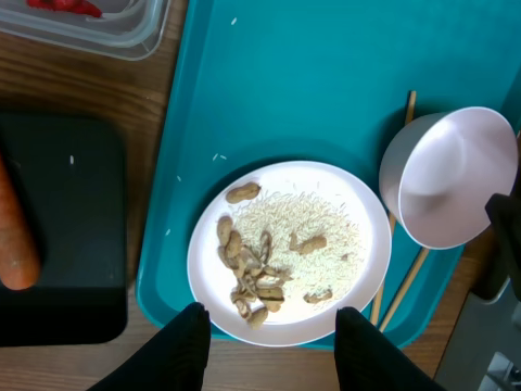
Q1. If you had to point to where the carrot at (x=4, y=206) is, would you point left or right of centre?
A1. left

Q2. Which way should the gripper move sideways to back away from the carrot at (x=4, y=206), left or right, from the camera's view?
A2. right

